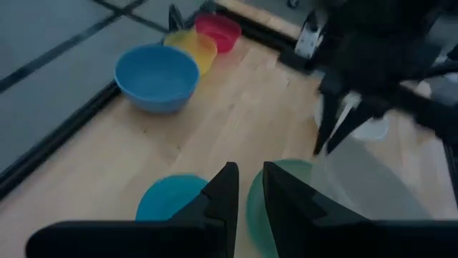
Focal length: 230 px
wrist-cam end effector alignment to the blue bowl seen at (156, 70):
Left 16.3 cm, up 1.0 cm.
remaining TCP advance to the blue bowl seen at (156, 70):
38.8 cm.
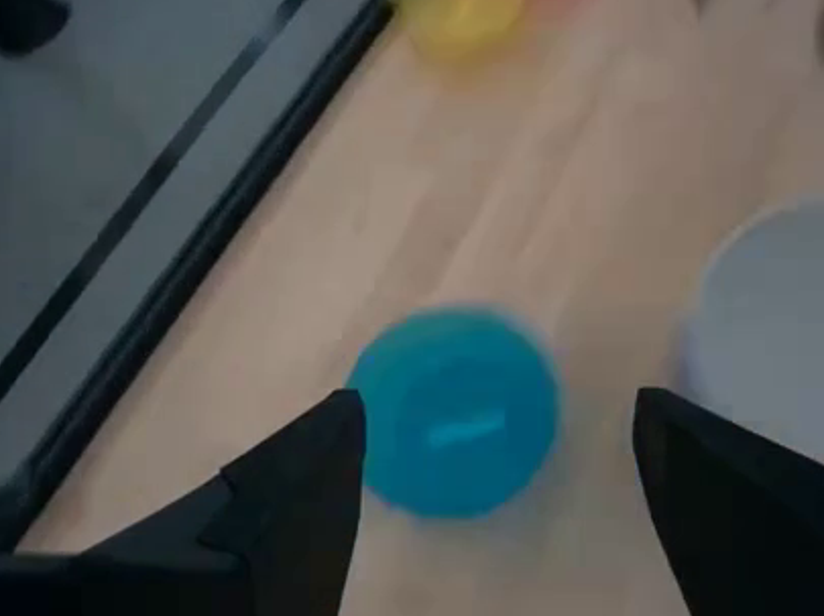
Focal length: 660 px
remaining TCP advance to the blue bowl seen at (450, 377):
26.5 cm.
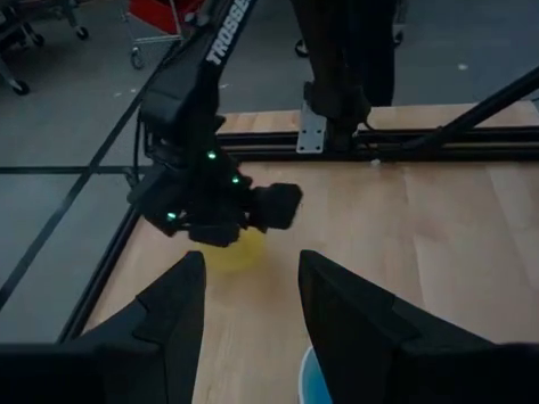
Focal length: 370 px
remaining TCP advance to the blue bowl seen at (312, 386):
17.3 cm.
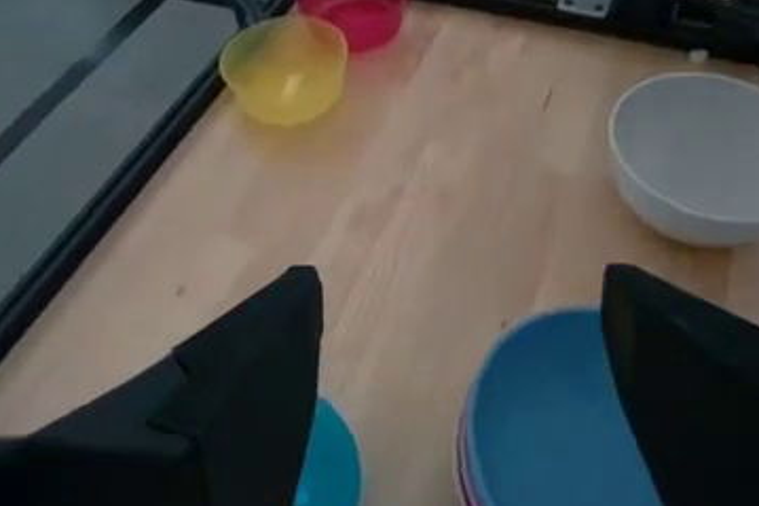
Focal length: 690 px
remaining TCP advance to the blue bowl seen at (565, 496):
17.5 cm.
